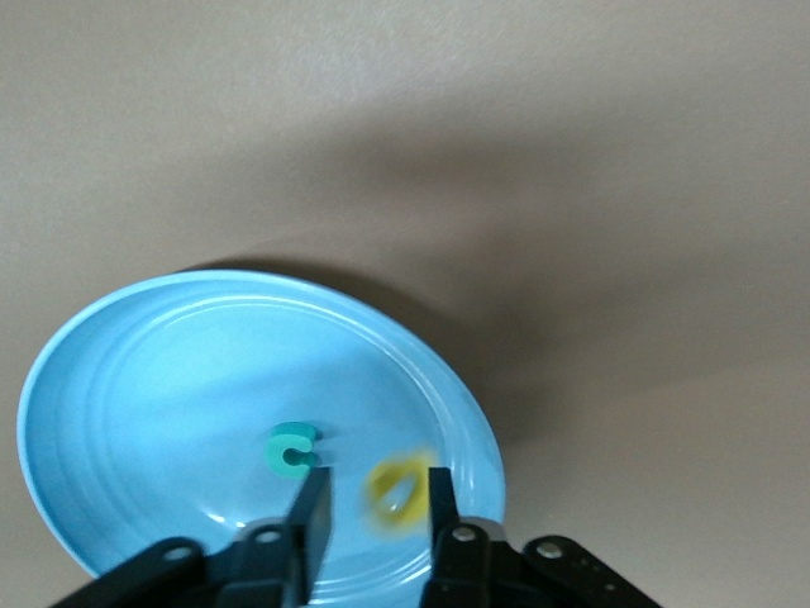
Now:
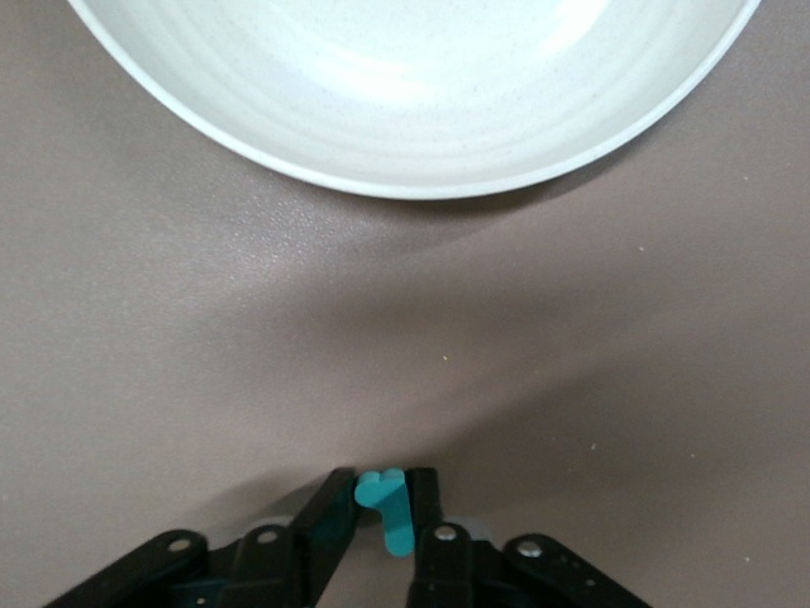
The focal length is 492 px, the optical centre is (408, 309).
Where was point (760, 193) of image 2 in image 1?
out of view
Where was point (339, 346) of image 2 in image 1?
out of view
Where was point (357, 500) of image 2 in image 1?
moved
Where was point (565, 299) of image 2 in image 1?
out of view
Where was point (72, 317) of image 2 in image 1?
out of view
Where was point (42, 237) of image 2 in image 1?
out of view
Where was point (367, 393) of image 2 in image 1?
out of view
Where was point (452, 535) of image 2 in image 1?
on the gripper
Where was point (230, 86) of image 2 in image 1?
out of view
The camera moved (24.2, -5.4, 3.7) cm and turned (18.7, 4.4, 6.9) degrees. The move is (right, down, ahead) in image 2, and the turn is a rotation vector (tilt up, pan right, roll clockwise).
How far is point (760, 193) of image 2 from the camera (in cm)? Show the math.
Match in image 1: out of view, so can't triangulate
Estimated depth ≈ 15.9 cm
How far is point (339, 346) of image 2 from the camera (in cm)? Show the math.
Match in image 1: out of view, so can't triangulate
Estimated depth ≈ 15.4 cm
